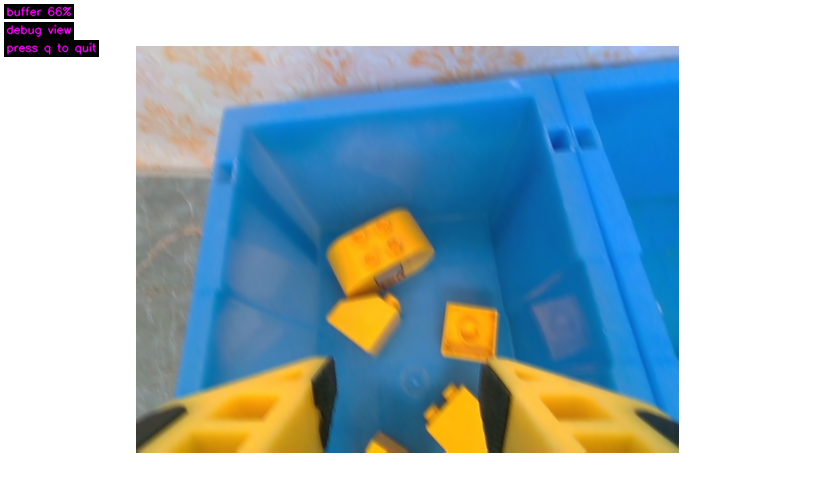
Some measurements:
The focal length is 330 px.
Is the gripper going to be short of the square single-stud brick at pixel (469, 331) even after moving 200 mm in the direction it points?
No

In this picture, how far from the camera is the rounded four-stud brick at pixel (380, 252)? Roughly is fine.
198 mm

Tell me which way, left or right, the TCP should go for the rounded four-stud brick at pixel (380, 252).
Left

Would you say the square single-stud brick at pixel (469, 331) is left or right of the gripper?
Right

